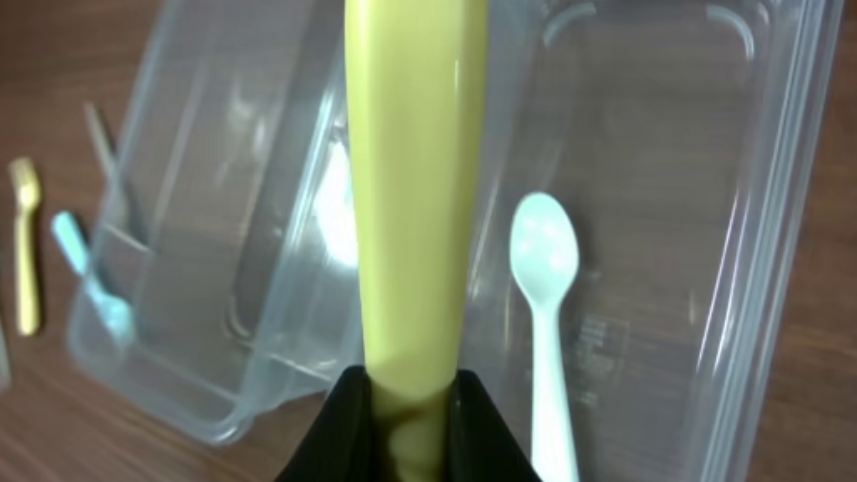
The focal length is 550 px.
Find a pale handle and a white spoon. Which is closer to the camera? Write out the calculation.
Pale handle: pixel (22, 231), depth ≈ 47.1 cm
White spoon: pixel (543, 251), depth ≈ 27.0 cm
Compare the depths: 27.0 < 47.1
Closer: white spoon
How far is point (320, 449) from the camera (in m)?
0.064
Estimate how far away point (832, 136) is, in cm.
23.4
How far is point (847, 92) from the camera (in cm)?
23.4
